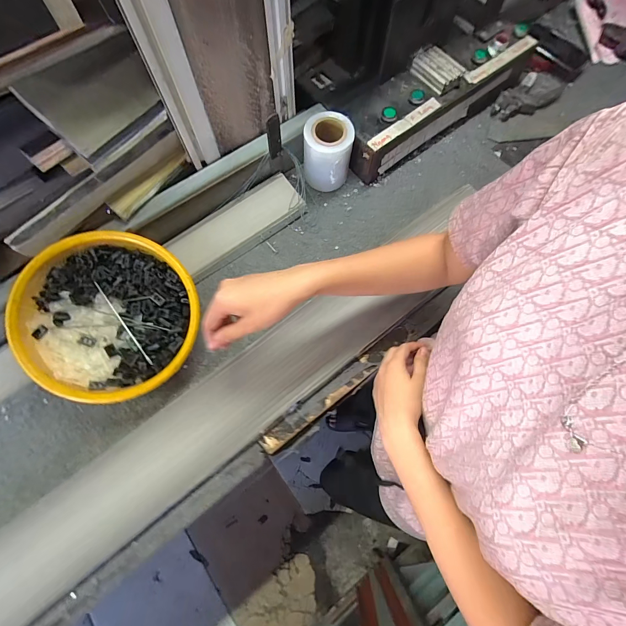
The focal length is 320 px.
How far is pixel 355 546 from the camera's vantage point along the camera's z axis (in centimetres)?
120.3

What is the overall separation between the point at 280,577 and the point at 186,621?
348mm

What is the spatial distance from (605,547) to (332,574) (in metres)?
1.316

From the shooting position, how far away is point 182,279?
0.472m

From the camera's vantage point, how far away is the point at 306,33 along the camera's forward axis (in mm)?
546

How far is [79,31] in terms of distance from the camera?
13.11 inches

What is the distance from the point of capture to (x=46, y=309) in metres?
0.447

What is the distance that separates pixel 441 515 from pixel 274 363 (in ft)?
0.950

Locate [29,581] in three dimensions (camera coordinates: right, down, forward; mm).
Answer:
(-354, 335, 400)

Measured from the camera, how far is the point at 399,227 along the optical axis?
0.594 metres

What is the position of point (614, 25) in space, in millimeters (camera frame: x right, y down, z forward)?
(704, -673, 749)

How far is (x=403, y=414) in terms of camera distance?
1.328 feet

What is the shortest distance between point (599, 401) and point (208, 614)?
1.510 m

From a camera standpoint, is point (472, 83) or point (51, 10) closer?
point (51, 10)

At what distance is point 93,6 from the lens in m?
0.313

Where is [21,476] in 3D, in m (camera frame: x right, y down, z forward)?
(-0.423, 0.237, 0.464)

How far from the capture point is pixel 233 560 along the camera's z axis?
1203mm

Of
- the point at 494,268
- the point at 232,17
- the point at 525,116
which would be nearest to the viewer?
the point at 494,268

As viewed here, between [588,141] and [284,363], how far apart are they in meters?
0.420

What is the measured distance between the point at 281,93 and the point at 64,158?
33.4 cm

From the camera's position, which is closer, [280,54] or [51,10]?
[51,10]

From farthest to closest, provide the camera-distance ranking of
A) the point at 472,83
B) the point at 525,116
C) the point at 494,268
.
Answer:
1. the point at 525,116
2. the point at 472,83
3. the point at 494,268

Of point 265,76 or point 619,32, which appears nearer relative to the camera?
point 265,76
